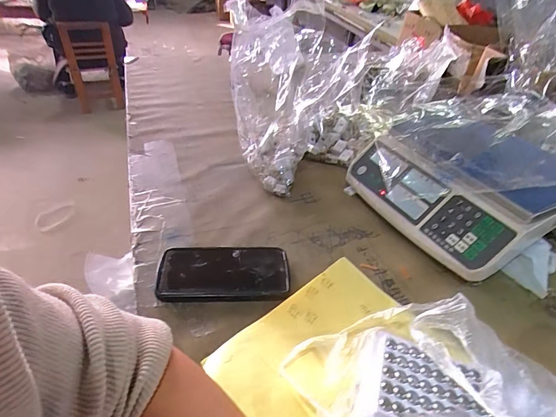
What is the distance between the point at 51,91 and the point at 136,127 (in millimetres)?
2000

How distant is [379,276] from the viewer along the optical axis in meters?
0.487

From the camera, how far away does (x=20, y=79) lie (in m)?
2.262

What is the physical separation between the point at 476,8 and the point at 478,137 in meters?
0.830

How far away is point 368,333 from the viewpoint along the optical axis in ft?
1.213

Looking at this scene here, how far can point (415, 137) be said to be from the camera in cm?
55.7

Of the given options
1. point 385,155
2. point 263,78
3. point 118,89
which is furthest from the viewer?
point 118,89

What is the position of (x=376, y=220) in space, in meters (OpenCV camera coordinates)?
(0.160, 0.020, 0.568)

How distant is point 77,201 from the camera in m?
1.633

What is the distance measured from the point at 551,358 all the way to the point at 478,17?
1.082 metres

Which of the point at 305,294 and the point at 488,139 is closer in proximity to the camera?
the point at 305,294

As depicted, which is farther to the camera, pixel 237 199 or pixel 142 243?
pixel 237 199

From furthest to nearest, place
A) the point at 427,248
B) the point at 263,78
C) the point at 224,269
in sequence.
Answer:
the point at 263,78 > the point at 427,248 > the point at 224,269

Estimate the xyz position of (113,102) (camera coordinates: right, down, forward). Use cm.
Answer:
(-101.4, -65.3, 216.0)

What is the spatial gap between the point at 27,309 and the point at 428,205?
1.616 ft

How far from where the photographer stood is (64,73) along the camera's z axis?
7.084 feet

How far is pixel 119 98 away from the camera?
2.182 m

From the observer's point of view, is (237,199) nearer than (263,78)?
Yes

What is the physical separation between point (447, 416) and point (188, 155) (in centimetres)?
56.6

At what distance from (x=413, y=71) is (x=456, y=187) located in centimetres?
56.4

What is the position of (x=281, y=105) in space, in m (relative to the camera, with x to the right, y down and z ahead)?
(0.005, -0.162, 0.552)

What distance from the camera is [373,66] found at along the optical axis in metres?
1.023

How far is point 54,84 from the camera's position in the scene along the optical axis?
2.263 meters
